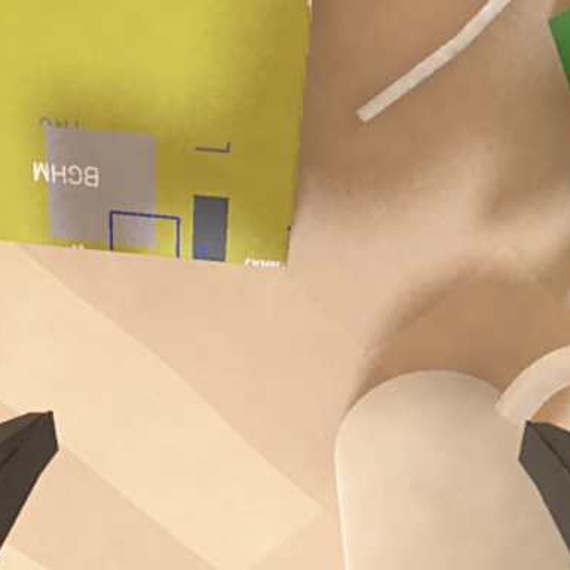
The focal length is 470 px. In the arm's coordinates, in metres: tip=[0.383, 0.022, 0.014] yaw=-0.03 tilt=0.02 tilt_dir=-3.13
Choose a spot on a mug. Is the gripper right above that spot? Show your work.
Mug: pixel (462, 465)
Spot straight below the gripper: (293, 309)
Error right in the picture ≈ 0.044 m
Error up in the picture ≈ -0.022 m
Picture right, in the arm's axes = (cos(yaw), sin(yaw)) = (cos(-0.03), sin(-0.03)) = (1.000, -0.030)
Picture up, in the arm's axes = (-sin(yaw), cos(yaw)) = (0.030, 1.000)
Move = error right × picture right + error up × picture up = 0.044 × (1.000, -0.030) + (-0.022) × (0.030, 1.000) = (0.043, -0.023) m
New position = tip + move = (0.383, 0.022) + (0.043, -0.023) = (0.426, -0.001) m
Length of the move = √(0.043² + (-0.023)²) = 0.049 m
Lined up (within 0.02 m)? 0.049 ≥ 0.02, so no
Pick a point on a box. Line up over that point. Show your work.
Box: pixel (104, 123)
Spot straight below the gripper: (293, 309)
Error right in the picture ≈ -0.047 m
Error up in the picture ≈ 0.059 m
Picture right, in the arm's axes = (cos(yaw), sin(yaw)) = (cos(-0.03), sin(-0.03)) = (1.000, -0.030)
Picture up, in the arm's axes = (-sin(yaw), cos(yaw)) = (0.030, 1.000)
Move = error right × picture right + error up × picture up = -0.047 × (1.000, -0.030) + 0.059 × (0.030, 1.000) = (-0.045, 0.060) m
New position = tip + move = (0.383, 0.022) + (-0.045, 0.060) = (0.338, 0.082) m
Length of the move = √((-0.045)² + 0.060²) = 0.075 m
Lined up to begin with (within 0.02 m)? 0.075 ≥ 0.02, so no
